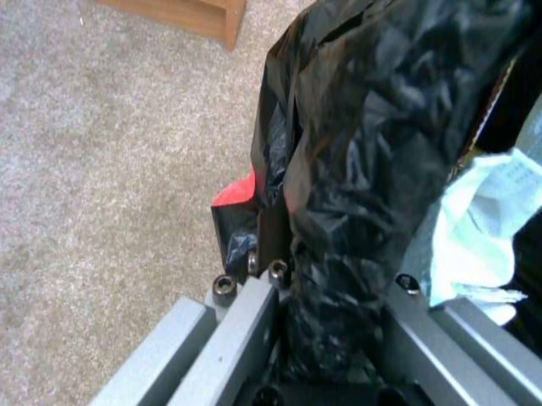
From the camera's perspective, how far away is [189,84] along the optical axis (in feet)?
1.454

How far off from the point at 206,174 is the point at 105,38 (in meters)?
0.257

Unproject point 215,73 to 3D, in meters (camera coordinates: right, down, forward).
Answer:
(-0.091, -0.164, 0.458)

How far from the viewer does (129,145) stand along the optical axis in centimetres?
39.0

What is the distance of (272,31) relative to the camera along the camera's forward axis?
0.514 m

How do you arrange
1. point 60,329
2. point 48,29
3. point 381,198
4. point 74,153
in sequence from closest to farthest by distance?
point 381,198 < point 60,329 < point 74,153 < point 48,29

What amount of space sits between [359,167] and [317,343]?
0.132 feet

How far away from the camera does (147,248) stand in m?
0.346

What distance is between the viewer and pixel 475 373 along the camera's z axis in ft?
0.212

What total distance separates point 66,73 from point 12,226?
0.191 meters

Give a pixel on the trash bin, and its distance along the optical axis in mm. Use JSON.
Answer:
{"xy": [362, 170], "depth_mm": 62}

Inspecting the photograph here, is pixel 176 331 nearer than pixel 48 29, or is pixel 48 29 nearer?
pixel 176 331

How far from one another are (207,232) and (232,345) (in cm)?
30.3

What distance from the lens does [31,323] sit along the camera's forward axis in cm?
29.9

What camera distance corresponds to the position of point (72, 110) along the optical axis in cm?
39.6

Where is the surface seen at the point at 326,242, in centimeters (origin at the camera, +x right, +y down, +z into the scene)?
(1.4, 0.7, 6.8)

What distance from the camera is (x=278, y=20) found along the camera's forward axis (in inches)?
20.93

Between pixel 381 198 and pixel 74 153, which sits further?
pixel 74 153
